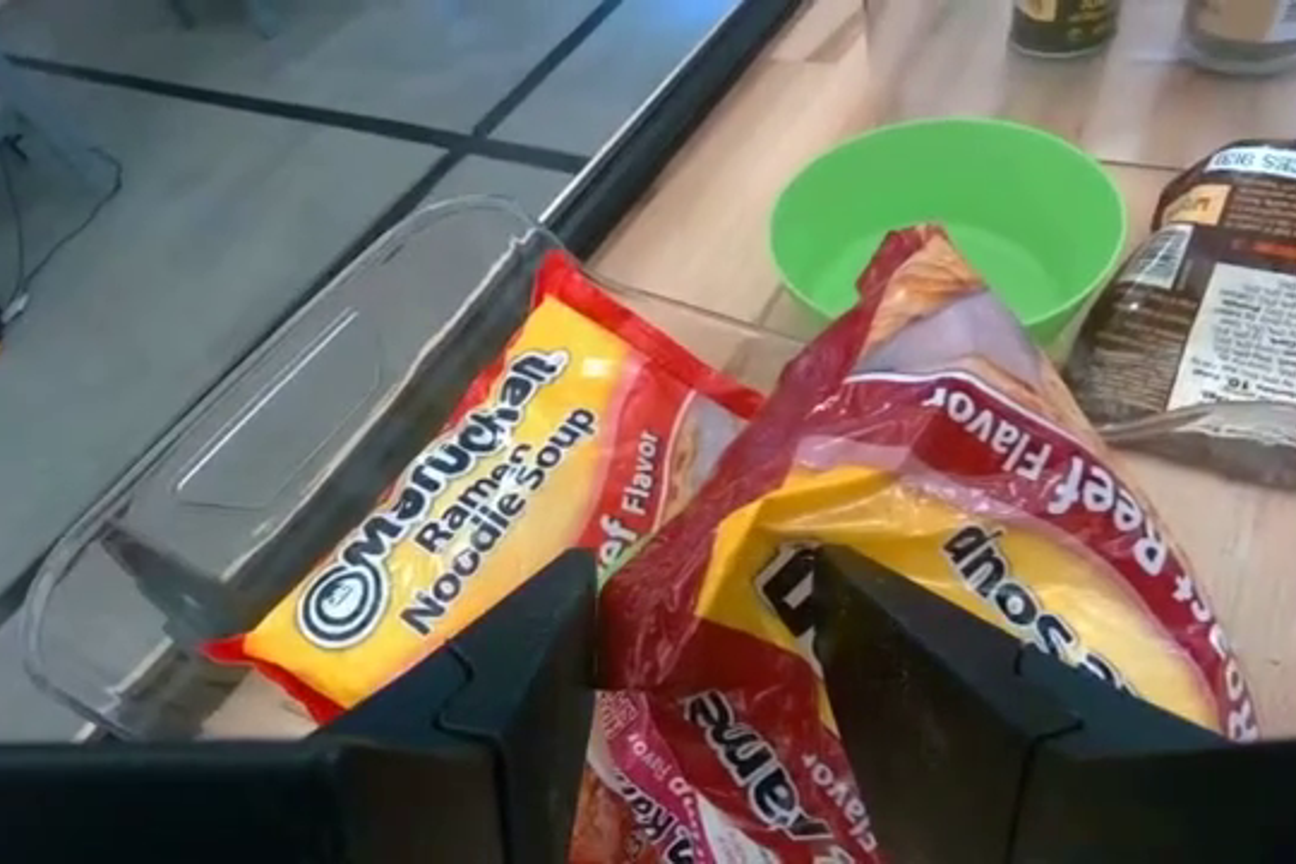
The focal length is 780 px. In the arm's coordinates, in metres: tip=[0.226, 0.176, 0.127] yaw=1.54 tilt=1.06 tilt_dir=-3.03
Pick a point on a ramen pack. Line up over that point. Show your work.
Ramen pack: at (932, 553)
Going straight down, the gripper lands at: (717, 575)
Offset right in the picture: about 0.029 m
Offset up in the picture: about -0.001 m
Picture right, in the arm's axes = (cos(yaw), sin(yaw)) = (cos(1.54), sin(1.54)) = (0.031, 1.000)
Picture up, in the arm's axes = (-sin(yaw), cos(yaw)) = (-1.000, 0.031)
Move = offset right * picture right + offset up * picture up = 0.029 * (0.031, 1.000) + (-0.001) * (-1.000, 0.031) = (0.002, 0.029) m
New position = tip + move = (0.226, 0.176) + (0.002, 0.029) = (0.228, 0.205) m
Distance to move = sqrt(0.002^2 + 0.029^2) = 0.029 m
Lined up already (within 0.02 m)? 0.029 >= 0.02, so no
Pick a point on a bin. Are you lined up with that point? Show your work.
Bin: at (279, 457)
Going straight down, the gripper lands at: (717, 575)
Offset right in the picture: about -0.139 m
Offset up in the picture: about 0.091 m
Picture right, in the arm's axes = (cos(yaw), sin(yaw)) = (cos(1.54), sin(1.54)) = (0.031, 1.000)
Picture up, in the arm's axes = (-sin(yaw), cos(yaw)) = (-1.000, 0.031)
Move = offset right * picture right + offset up * picture up = -0.139 * (0.031, 1.000) + 0.091 * (-1.000, 0.031) = (-0.095, -0.136) m
New position = tip + move = (0.226, 0.176) + (-0.095, -0.136) = (0.131, 0.040) m
Distance to move = sqrt((-0.095)^2 + (-0.136)^2) = 0.166 m
Lined up (within 0.02 m)? 0.166 >= 0.02, so no
